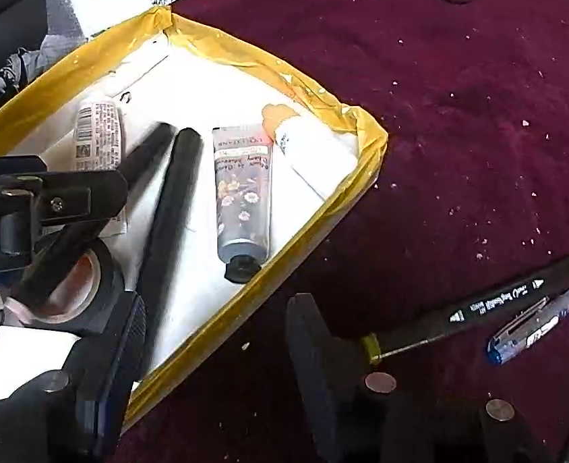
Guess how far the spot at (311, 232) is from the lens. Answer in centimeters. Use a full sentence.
In this image, the depth of the spot at (311, 232) is roughly 17.7 centimeters.
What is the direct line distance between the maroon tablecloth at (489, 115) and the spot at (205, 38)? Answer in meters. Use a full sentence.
The segment joining the maroon tablecloth at (489, 115) and the spot at (205, 38) has a length of 0.200 meters.
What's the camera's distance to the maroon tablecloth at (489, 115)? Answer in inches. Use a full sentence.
The maroon tablecloth at (489, 115) appears at a camera distance of 10.2 inches.
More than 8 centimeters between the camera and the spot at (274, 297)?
yes
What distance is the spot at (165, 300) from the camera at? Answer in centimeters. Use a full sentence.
The spot at (165, 300) appears at a camera distance of 19.6 centimeters.
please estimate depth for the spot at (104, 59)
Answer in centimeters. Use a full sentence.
Looking through the camera, the spot at (104, 59) is about 24.1 centimeters away.
